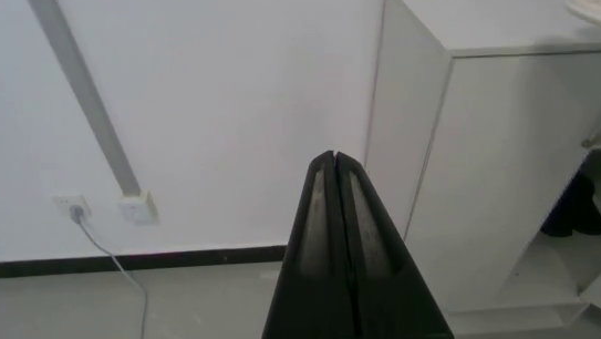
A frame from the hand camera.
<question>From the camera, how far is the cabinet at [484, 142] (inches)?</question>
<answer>16.4 in.</answer>
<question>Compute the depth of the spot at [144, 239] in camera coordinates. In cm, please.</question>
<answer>87.6 cm.</answer>
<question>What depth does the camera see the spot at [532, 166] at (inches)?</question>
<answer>17.9 in.</answer>
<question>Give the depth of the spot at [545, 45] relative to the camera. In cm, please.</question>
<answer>34.4 cm.</answer>
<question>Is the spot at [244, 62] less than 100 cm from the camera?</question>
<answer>Yes.</answer>
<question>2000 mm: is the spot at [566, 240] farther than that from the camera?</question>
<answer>No.</answer>
